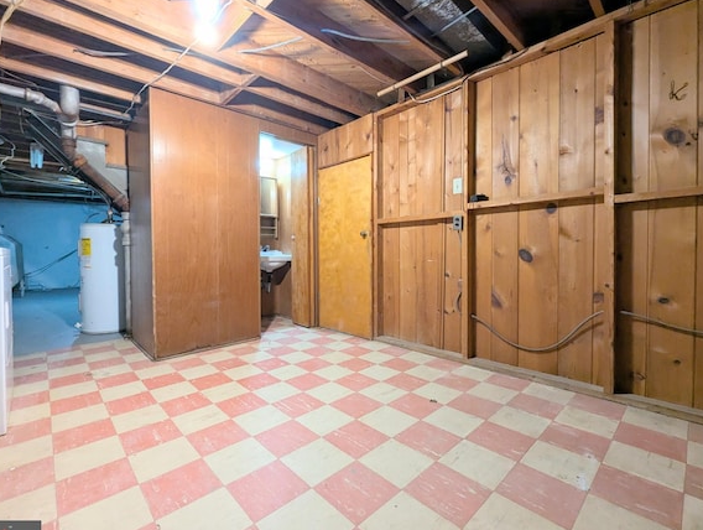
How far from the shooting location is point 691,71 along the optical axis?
174cm

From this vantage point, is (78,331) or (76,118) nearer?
(76,118)

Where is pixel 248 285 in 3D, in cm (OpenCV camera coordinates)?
(-104, 20, 314)

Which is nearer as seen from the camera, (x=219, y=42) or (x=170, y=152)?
(x=219, y=42)

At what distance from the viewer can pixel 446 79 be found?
9.54ft

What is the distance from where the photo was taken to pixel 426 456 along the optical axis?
1.45 m

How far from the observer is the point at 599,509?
1.18m

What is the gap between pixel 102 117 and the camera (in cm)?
300

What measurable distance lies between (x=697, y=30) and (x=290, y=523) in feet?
9.84

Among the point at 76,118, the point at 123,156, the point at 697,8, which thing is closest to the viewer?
the point at 697,8

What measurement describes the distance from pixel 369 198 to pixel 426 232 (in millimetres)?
707

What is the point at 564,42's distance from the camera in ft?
6.77

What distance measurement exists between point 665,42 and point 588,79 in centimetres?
35

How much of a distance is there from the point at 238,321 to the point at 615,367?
2.90m

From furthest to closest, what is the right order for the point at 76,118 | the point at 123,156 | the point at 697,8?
the point at 123,156 > the point at 76,118 > the point at 697,8

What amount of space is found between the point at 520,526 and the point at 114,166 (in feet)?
13.4

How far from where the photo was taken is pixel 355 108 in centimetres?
313

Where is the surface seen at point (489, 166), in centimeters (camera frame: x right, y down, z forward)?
(106, -77, 249)

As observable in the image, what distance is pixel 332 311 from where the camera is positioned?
364 cm

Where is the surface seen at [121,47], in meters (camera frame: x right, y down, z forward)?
(-1.61, -1.52, 2.11)

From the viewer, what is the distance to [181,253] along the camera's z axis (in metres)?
2.70

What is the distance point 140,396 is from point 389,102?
3.37 meters

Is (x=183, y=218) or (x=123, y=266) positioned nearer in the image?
(x=183, y=218)
